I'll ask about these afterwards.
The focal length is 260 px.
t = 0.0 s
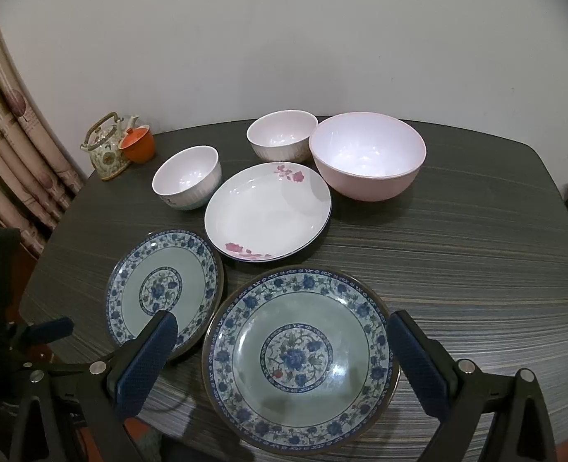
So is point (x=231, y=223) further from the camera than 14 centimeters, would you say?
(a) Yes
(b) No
a
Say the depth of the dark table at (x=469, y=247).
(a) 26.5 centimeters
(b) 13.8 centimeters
a
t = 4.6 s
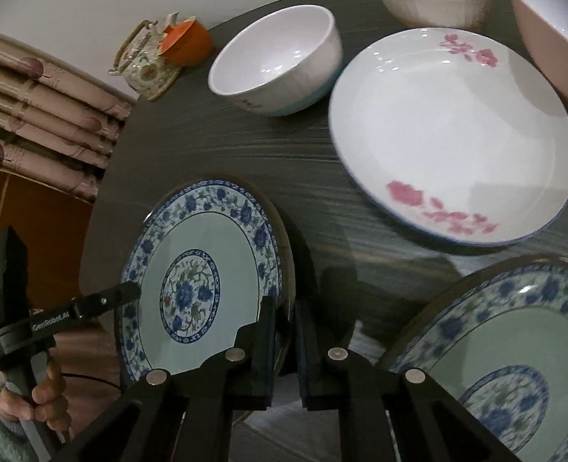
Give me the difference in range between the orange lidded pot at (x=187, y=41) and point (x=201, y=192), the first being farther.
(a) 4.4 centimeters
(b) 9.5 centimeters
b
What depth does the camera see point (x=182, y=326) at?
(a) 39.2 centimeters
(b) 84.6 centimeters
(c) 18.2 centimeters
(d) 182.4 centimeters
c
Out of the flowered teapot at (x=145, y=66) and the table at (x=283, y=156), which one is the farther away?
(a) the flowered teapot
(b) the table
a
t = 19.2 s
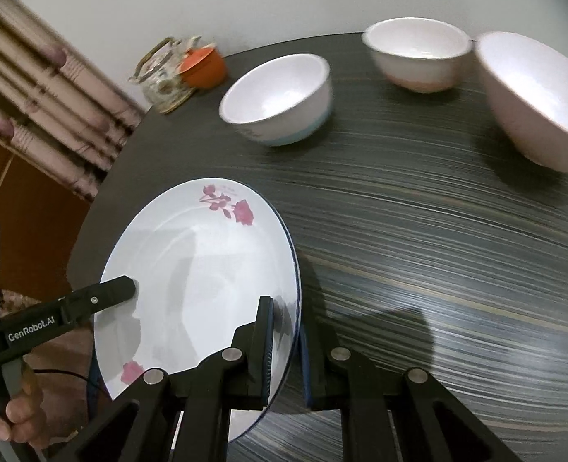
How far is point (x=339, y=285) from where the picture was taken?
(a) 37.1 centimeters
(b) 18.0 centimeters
b
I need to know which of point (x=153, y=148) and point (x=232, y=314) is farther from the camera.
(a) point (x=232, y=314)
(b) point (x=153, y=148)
b
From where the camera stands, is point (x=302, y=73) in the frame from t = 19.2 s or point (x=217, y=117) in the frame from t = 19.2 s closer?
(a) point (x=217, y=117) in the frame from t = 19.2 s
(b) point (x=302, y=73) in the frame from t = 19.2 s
b
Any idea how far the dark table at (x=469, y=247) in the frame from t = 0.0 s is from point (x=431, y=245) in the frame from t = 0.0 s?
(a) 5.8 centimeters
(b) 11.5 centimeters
a
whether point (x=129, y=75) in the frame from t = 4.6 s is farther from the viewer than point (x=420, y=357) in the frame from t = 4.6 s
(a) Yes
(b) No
a
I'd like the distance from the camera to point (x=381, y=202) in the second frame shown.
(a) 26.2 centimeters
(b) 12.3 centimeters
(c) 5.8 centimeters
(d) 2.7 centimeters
b
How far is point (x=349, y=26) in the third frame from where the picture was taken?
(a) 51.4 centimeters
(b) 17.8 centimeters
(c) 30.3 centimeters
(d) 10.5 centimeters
c
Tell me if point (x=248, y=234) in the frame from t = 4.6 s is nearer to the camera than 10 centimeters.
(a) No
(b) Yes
a
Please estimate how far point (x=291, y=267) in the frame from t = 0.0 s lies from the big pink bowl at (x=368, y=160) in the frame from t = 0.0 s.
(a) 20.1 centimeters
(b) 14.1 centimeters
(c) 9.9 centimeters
a
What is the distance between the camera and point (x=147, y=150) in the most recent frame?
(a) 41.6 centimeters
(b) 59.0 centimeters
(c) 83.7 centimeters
a
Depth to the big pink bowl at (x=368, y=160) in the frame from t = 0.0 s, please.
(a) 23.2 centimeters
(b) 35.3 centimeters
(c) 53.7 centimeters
b
